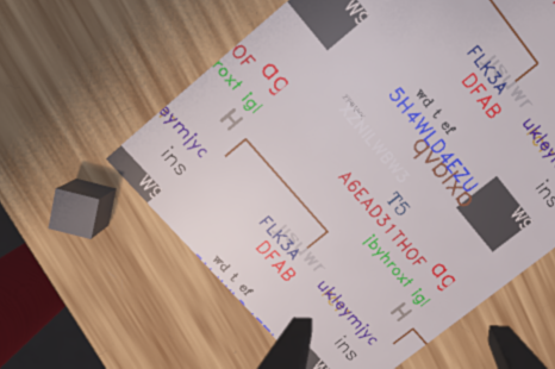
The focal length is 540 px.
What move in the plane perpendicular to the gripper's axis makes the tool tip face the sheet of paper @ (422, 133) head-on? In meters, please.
0.02 to the right; 0.01 up
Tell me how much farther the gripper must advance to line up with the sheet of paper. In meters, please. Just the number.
0.19
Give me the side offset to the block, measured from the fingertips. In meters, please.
0.16 to the left
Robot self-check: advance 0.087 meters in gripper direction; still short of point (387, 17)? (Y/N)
Y
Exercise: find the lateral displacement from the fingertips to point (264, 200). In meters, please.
0.07 to the left
